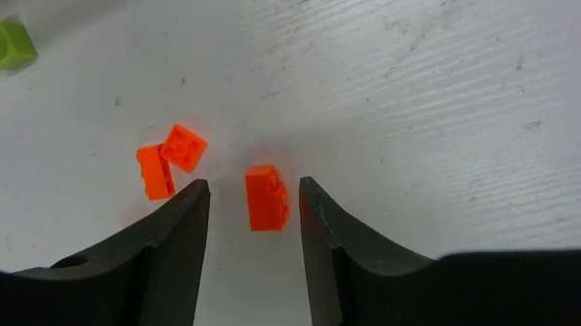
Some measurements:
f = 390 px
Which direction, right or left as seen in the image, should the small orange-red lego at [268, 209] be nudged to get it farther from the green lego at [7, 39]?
right
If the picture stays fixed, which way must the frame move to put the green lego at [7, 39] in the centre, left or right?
left
